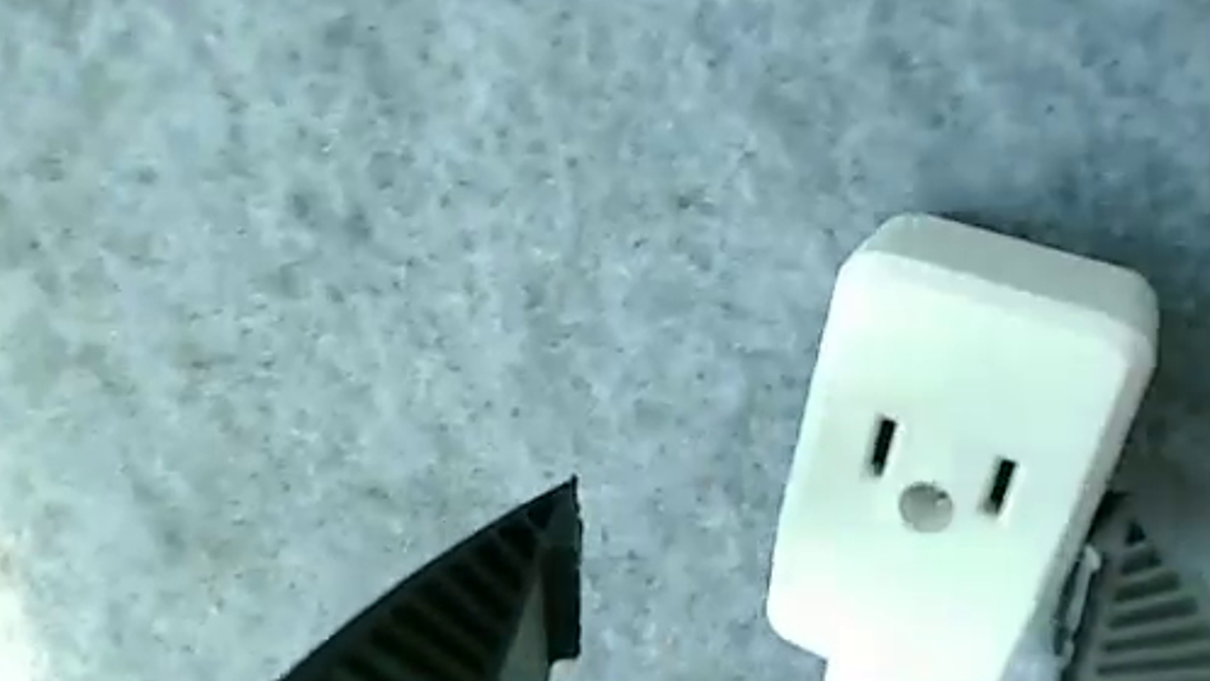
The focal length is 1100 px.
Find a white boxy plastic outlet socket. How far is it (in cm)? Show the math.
Position in the image: (984, 366)
Endpoints: (799, 442), (1088, 521)
Apparent size = √((1088 - 799)² + (521 - 442)²) = 300 px
True size ≈ 2.9 cm
Depth = focal length · true size / apparent size = 1100 · 2.9 / 300 = 10.6 cm
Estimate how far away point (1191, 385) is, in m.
0.120
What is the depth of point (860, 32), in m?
0.118
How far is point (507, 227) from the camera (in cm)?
13.7
